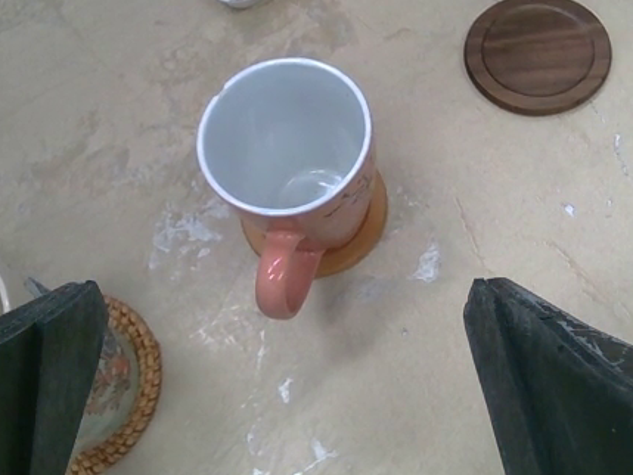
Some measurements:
does the gripper need to shift right to line up with the orange coaster located at (x=348, y=255)
a: Yes b: No
a: Yes
From the tips of the fingers, how far forward along the approach axis is the tan coaster located at (x=152, y=371)?
a: 55 millimeters b: 88 millimeters
b: 88 millimeters
Along the gripper's pointing direction, would the orange coaster located at (x=348, y=255) lie beyond a 70 millimeters advance?
a: No b: Yes
b: Yes
Determine the left-right offset of the tan coaster located at (x=152, y=371) from the fingertips.
a: left: 89 millimeters b: right: 89 millimeters
a: left: 89 millimeters
